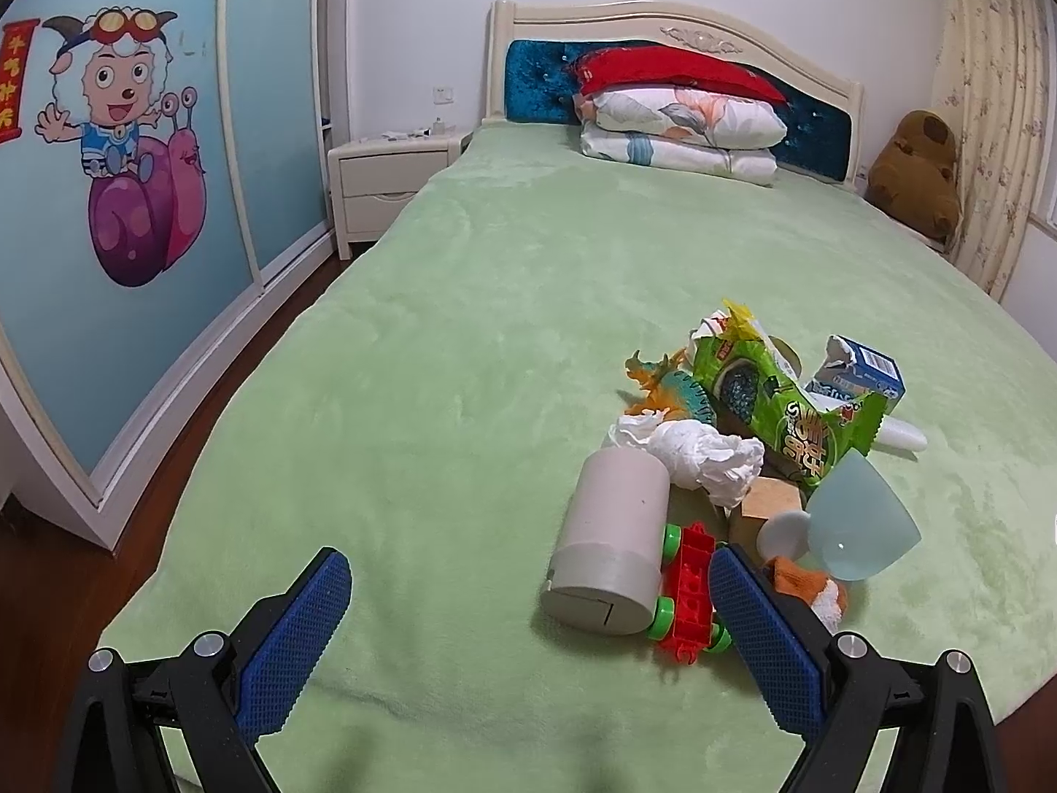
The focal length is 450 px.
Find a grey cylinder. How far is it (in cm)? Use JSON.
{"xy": [613, 540], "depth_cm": 18.1}
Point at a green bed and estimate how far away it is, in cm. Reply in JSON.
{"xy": [457, 306], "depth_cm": 39.2}
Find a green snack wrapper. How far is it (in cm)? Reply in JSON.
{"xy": [770, 401], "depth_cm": 22.5}
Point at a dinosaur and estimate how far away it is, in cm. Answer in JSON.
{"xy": [668, 387], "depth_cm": 27.0}
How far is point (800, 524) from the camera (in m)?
0.189
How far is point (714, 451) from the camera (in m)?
0.212
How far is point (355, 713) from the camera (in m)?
0.168
